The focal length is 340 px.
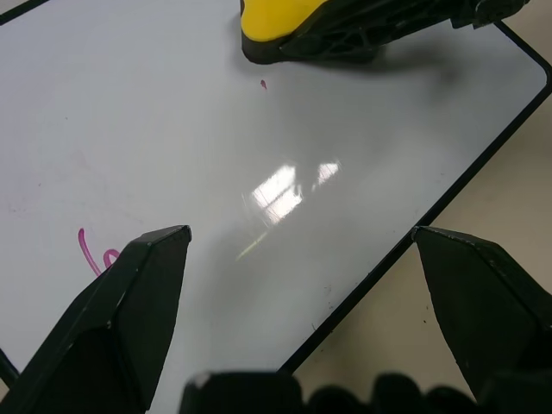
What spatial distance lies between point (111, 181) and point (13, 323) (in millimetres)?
61

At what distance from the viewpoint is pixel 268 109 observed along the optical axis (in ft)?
0.52

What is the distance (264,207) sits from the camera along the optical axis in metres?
0.14

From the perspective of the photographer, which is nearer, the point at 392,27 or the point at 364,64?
the point at 392,27

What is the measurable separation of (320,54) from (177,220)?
0.328 feet

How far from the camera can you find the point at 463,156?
6.32 inches

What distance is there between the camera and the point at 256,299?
132 mm

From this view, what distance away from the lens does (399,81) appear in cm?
16.9

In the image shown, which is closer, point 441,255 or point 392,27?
point 441,255

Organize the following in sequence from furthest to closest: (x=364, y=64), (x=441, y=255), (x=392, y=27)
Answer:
(x=364, y=64) > (x=392, y=27) > (x=441, y=255)

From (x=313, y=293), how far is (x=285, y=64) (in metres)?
0.11

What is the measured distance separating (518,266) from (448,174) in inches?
3.77

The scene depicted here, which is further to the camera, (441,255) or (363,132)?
(363,132)

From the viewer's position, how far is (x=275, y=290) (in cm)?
13.5

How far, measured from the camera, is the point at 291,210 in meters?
0.15

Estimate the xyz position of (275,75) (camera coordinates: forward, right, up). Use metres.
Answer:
(0.164, 0.000, 0.065)

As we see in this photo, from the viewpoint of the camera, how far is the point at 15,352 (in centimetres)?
11.5

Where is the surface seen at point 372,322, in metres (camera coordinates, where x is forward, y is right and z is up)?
(0.135, 0.038, -0.045)

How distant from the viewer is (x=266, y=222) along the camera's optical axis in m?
0.14

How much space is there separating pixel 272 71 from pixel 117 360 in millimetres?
143

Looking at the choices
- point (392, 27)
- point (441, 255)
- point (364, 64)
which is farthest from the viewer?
point (364, 64)

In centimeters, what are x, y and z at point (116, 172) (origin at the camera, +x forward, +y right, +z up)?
(14.1, -6.7, 1.5)

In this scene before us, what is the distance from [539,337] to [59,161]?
164 millimetres
